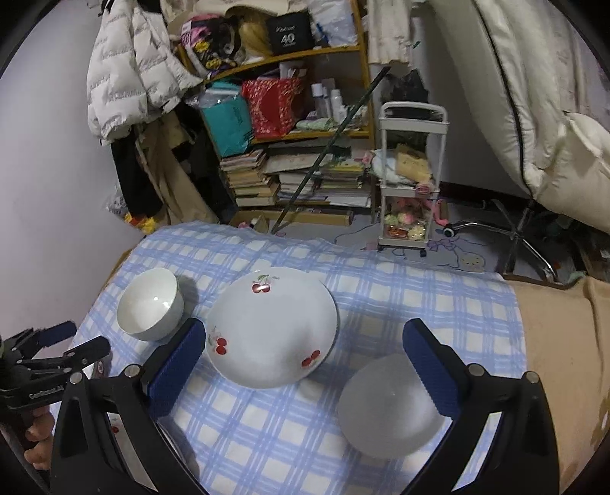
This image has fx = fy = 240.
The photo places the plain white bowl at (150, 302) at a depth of 36.4 cm.
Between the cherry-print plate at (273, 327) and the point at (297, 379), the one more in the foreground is the point at (297, 379).
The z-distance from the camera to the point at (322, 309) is 32.2 cm.
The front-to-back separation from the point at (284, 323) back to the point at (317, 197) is 70.7 cm.
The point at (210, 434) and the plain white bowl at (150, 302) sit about 26.2 cm from each other.
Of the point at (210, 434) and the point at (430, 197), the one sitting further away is the point at (430, 197).
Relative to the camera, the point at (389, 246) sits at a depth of 91.2 cm.
